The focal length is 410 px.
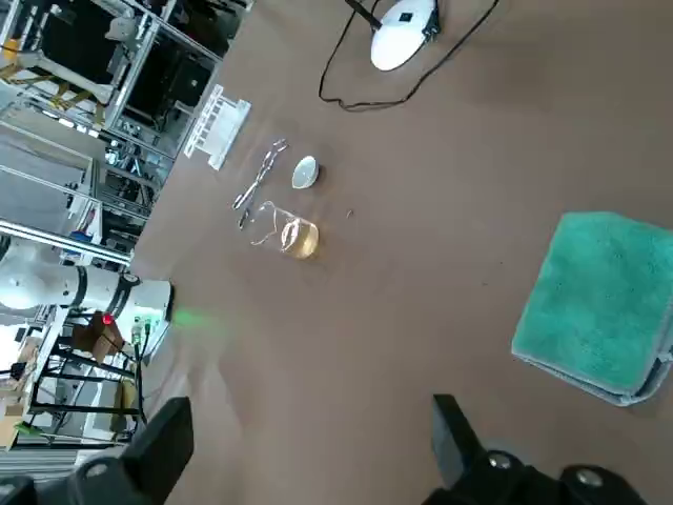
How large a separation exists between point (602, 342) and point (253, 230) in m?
0.719

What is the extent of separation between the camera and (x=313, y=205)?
75.9 centimetres

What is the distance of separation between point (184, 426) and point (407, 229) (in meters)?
0.463

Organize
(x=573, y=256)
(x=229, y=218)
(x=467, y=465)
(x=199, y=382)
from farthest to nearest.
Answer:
1. (x=229, y=218)
2. (x=199, y=382)
3. (x=573, y=256)
4. (x=467, y=465)

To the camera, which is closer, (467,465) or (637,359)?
(467,465)

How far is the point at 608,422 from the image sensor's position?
0.326 m

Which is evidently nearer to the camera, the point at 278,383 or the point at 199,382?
the point at 278,383

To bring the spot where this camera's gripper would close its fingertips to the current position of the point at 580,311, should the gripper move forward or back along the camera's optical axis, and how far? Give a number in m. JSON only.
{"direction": "forward", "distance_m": 0.196}

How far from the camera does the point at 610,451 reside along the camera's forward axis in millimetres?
319

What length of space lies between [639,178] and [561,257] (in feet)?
0.319

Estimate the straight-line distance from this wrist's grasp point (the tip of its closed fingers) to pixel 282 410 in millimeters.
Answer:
527

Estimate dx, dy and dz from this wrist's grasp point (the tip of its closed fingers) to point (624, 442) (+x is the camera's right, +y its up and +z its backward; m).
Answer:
(0.232, -0.092, -0.159)

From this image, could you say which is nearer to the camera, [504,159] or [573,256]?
[573,256]

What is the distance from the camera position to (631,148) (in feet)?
1.237

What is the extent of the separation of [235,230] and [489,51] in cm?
67.4

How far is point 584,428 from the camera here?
0.337 metres

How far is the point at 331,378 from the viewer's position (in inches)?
22.93

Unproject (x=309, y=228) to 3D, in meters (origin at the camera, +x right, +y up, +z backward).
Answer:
(-0.048, 0.044, -0.702)

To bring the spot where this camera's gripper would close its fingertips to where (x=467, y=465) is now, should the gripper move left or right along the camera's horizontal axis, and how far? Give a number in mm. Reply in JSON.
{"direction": "right", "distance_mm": 41}

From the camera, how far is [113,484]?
8.8cm

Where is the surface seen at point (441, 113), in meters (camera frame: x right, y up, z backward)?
(0.148, 0.203, -0.583)

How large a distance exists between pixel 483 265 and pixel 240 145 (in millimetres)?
878

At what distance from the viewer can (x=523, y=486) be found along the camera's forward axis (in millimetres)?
88

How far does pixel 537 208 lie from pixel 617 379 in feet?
0.597

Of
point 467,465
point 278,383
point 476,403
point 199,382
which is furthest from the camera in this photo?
point 199,382

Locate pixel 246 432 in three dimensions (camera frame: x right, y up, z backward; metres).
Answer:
(-0.156, -0.306, -0.695)

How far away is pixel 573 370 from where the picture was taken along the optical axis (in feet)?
1.143
